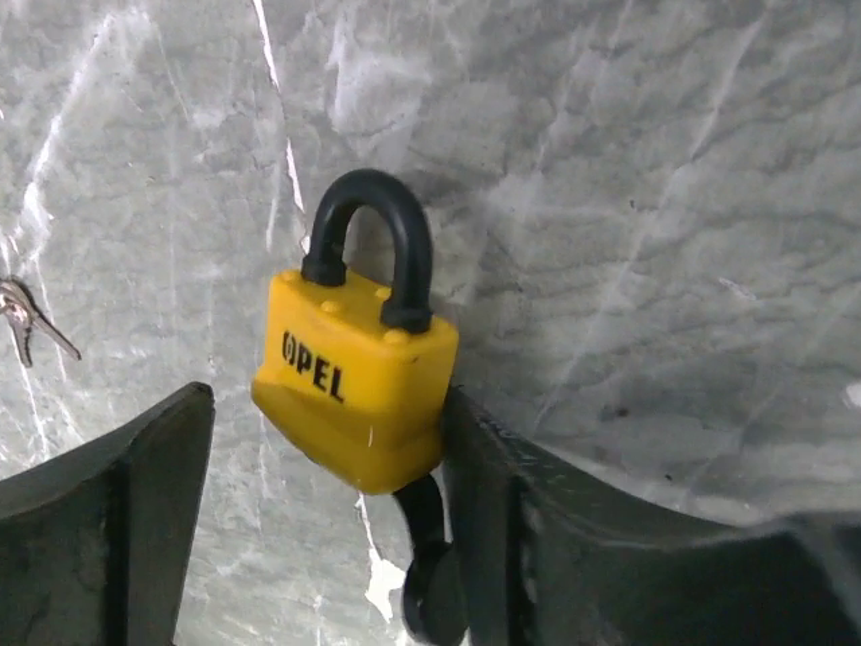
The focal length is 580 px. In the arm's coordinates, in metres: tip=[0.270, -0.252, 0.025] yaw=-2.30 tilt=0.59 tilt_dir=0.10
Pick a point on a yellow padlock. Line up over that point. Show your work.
Yellow padlock: at (361, 349)
Where the gripper would land: (325, 394)
Error right in the image ≈ 0.018 m
Error up in the image ≈ 0.028 m
Image right, in the arm's axes = (cos(yaw), sin(yaw)) = (cos(-2.30), sin(-2.30)) = (-0.666, -0.746)
Image up, in the arm's axes = (-sin(yaw), cos(yaw)) = (0.746, -0.666)
Move = error right * image right + error up * image up = 0.018 * (-0.666, -0.746) + 0.028 * (0.746, -0.666) = (0.009, -0.032) m
New position = tip + move = (0.270, -0.252) + (0.009, -0.032) = (0.279, -0.284) m
Distance to move = sqrt(0.009^2 + (-0.032)^2) = 0.033 m
Lined up already (within 0.02 m)? 0.033 >= 0.02, so no
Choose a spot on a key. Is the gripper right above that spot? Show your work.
Key: at (24, 316)
Where the gripper would land: (325, 394)
Error right in the image ≈ -0.151 m
Error up in the image ≈ -0.024 m (measured parallel to the ground, though from here the point appears above the landing spot)
Image right, in the arm's axes = (cos(yaw), sin(yaw)) = (cos(-2.30), sin(-2.30)) = (-0.666, -0.746)
Image up, in the arm's axes = (-sin(yaw), cos(yaw)) = (0.746, -0.666)
Move = error right * image right + error up * image up = -0.151 * (-0.666, -0.746) + (-0.024) * (0.746, -0.666) = (0.083, 0.129) m
New position = tip + move = (0.270, -0.252) + (0.083, 0.129) = (0.353, -0.123) m
Distance to move = sqrt(0.083^2 + 0.129^2) = 0.153 m
Lined up (within 0.02 m)? 0.153 >= 0.02, so no
